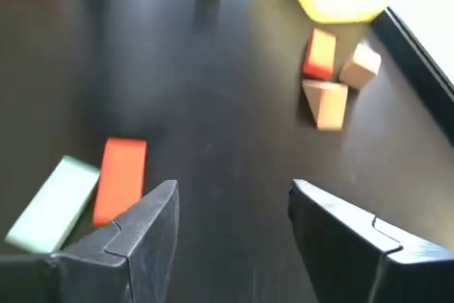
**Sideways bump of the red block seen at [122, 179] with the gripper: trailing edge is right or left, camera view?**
right

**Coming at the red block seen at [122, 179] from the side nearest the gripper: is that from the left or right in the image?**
right

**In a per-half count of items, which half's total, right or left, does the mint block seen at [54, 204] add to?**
left

